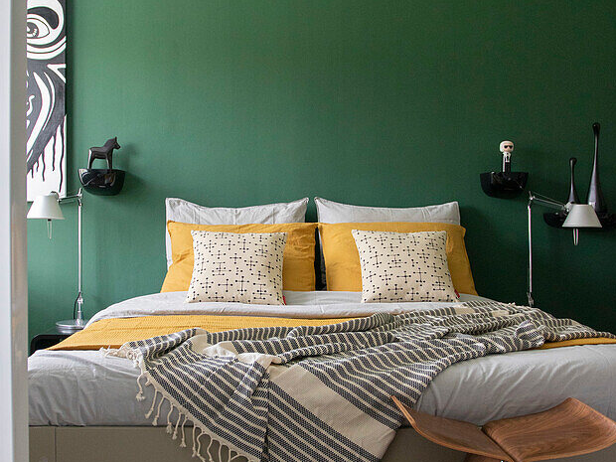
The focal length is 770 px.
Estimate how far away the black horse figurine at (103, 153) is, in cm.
416.4
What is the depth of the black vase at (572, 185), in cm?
423.4
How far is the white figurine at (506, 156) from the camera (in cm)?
419.9
